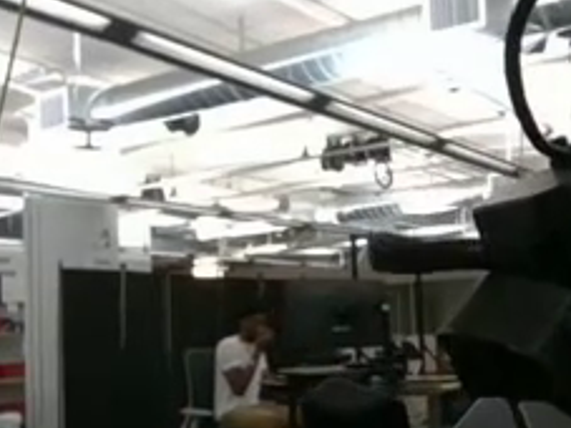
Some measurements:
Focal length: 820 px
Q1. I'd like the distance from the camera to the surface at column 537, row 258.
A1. About 293 millimetres from the camera.

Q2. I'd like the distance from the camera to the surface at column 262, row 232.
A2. About 5552 millimetres from the camera.

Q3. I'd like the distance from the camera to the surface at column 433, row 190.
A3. About 5448 millimetres from the camera.

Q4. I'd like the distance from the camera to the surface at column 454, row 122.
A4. About 5192 millimetres from the camera.

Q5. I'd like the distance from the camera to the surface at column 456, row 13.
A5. About 3920 millimetres from the camera.

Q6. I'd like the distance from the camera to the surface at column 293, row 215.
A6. About 5556 millimetres from the camera.

